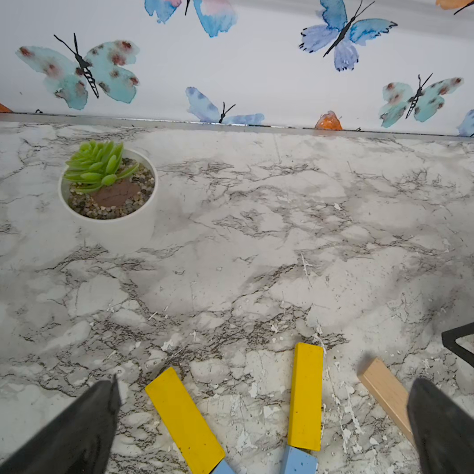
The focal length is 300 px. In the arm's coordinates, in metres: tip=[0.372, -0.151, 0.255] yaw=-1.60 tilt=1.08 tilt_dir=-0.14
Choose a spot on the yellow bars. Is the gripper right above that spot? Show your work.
Yellow bars: pixel (184, 423)
Where the gripper would land: (205, 422)
Error right in the picture ~ -0.020 m
Error up in the picture ~ -0.001 m
Picture right, in the arm's axes = (cos(yaw), sin(yaw)) = (cos(-1.60), sin(-1.60)) = (-0.029, -1.000)
Picture up, in the arm's axes = (-sin(yaw), cos(yaw)) = (1.000, -0.029)
Move = error right * picture right + error up * picture up = -0.020 * (-0.029, -1.000) + (-0.001) * (1.000, -0.029) = (0.000, 0.020) m
Goal = tip + move = (0.372, -0.151) + (0.000, 0.020) = (0.372, -0.131) m
Length of the move = sqrt(0.000**2 + 0.020**2) = 0.02000 m
Lined up (within 0.02 m)? 0.02000 >= 0.02, so no
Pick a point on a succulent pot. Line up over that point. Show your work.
Succulent pot: pixel (108, 189)
Where the gripper would land: (205, 422)
Error right in the picture ~ -0.119 m
Error up in the picture ~ 0.180 m
Picture right, in the arm's axes = (cos(yaw), sin(yaw)) = (cos(-1.60), sin(-1.60)) = (-0.029, -1.000)
Picture up, in the arm's axes = (-sin(yaw), cos(yaw)) = (1.000, -0.029)
Move = error right * picture right + error up * picture up = -0.119 * (-0.029, -1.000) + 0.180 * (1.000, -0.029) = (0.183, 0.114) m
Goal = tip + move = (0.372, -0.151) + (0.183, 0.114) = (0.555, -0.037) m
Length of the move = sqrt(0.183**2 + 0.114**2) = 0.216 m
Lined up before moving (within 0.02 m)? 0.216 >= 0.02, so no
